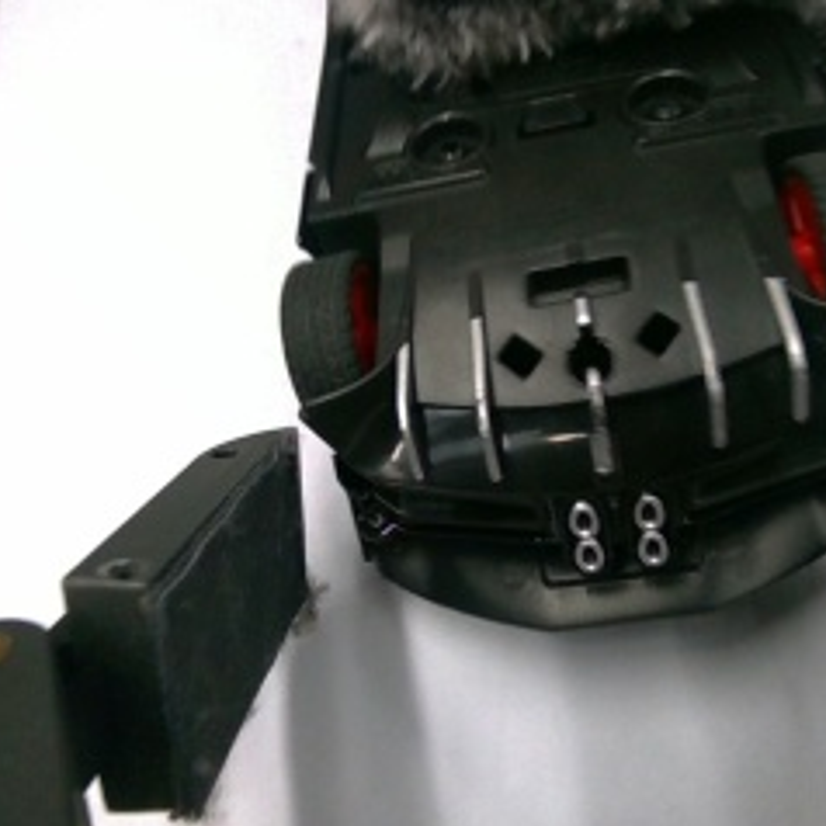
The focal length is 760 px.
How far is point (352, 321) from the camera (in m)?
0.077
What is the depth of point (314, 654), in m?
0.106
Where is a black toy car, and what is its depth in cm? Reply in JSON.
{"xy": [595, 296], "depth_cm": 7.4}
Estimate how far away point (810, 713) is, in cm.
9.8
